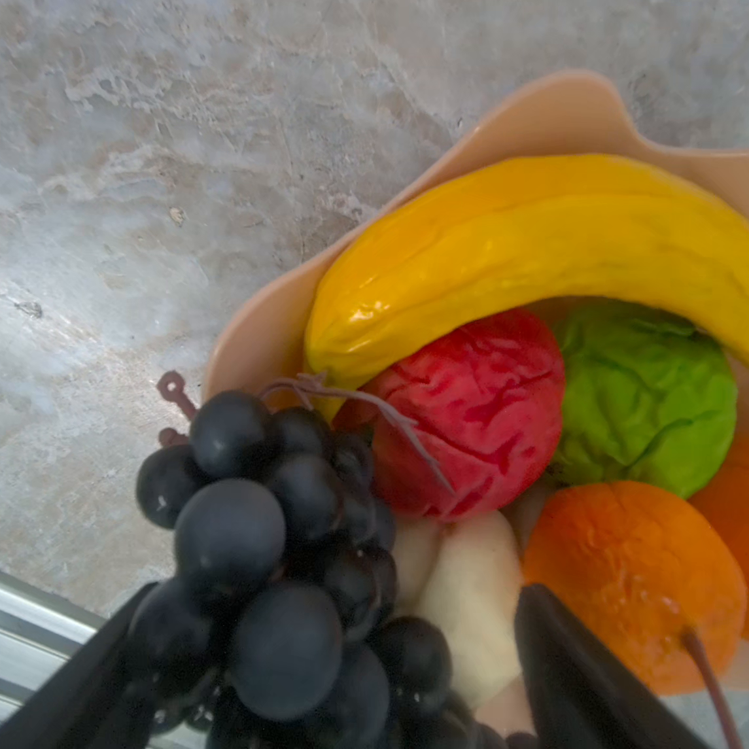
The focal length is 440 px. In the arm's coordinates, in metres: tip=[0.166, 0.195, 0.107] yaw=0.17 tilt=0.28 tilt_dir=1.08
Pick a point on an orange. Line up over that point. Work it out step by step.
Orange: pixel (623, 551)
Going straight down, the gripper lands at: (299, 426)
Error right in the image: about 0.074 m
Error up in the image: about -0.001 m
Image right, in the arm's axes = (cos(yaw), sin(yaw)) = (cos(0.17), sin(0.17)) = (0.986, 0.169)
Image up, in the arm's axes = (-sin(yaw), cos(yaw)) = (-0.169, 0.986)
Move = error right * image right + error up * image up = 0.074 * (0.986, 0.169) + (-0.001) * (-0.169, 0.986) = (0.073, 0.012) m
Goal = tip + move = (0.166, 0.195) + (0.073, 0.012) = (0.239, 0.207) m
Distance to move = sqrt(0.073^2 + 0.012^2) = 0.074 m
Lined up to begin with (within 0.02 m)? 0.074 >= 0.02, so no
